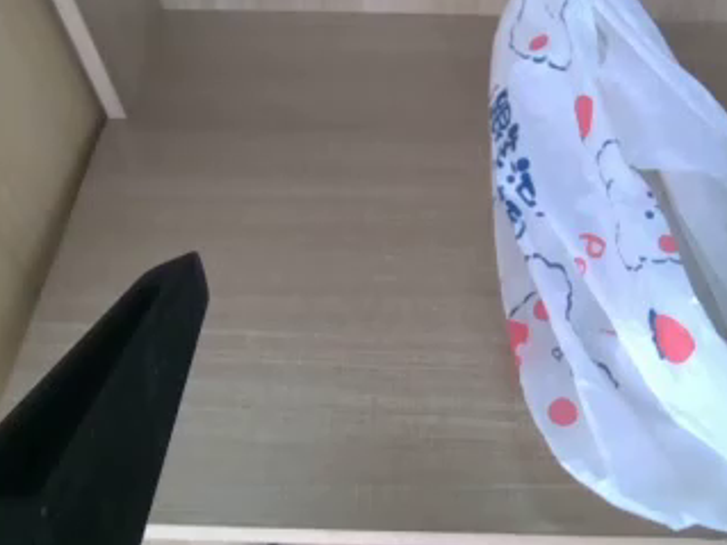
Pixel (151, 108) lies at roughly 25.2 inches from the camera.
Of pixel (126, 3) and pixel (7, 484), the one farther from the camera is pixel (126, 3).
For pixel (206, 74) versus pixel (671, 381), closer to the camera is pixel (671, 381).
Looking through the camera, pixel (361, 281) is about 20.7 inches away.
